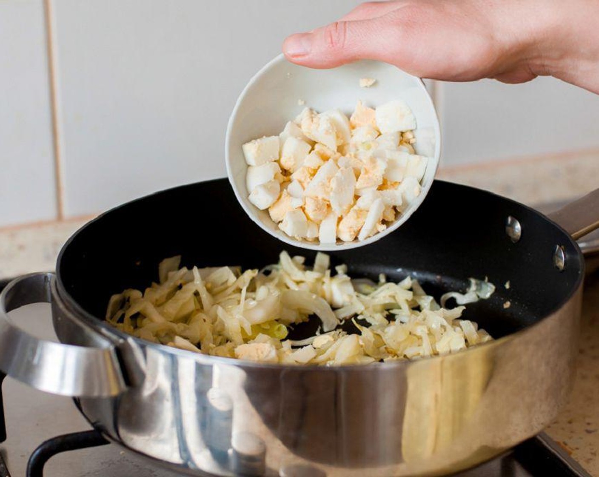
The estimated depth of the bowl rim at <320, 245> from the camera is 71 centimetres.
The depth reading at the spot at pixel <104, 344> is 59 centimetres.
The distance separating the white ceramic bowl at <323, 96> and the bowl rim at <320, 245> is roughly 9 centimetres.
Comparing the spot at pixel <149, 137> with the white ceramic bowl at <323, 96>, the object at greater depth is the spot at pixel <149, 137>.
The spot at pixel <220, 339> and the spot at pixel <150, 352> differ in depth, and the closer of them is the spot at pixel <150, 352>.
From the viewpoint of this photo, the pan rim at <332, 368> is 56 centimetres away.
